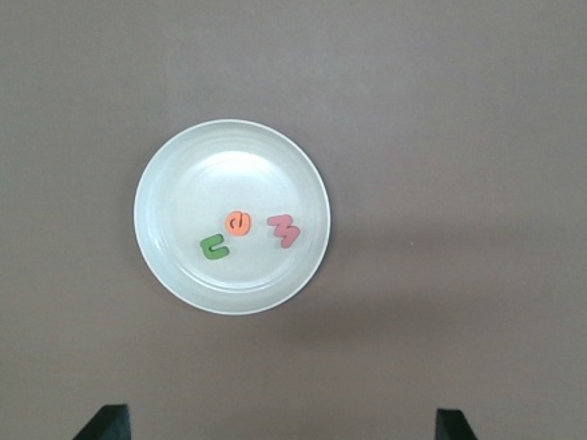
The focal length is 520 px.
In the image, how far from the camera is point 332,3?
1.686ft

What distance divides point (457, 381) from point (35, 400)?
474 mm

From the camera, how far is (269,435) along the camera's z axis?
0.58 metres

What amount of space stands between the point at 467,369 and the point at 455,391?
0.090 ft

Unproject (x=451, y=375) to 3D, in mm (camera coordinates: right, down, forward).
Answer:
(172, 170, 552)

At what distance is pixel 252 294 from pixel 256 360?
79mm

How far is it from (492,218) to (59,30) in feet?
1.58

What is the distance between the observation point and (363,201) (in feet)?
1.76

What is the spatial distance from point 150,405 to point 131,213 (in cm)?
21.7

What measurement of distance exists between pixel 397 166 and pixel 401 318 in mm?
163

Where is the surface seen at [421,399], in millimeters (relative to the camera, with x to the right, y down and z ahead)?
(141, 197, 557)

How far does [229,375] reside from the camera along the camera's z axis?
0.57 m

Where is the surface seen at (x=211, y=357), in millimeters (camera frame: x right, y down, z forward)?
(-89, 152, 571)

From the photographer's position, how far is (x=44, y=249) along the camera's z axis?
1.867 feet

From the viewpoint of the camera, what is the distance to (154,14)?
0.53m

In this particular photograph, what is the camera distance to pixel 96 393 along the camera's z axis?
58.6 cm

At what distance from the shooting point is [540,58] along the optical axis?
50.6cm

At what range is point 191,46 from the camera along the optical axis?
52.9 cm
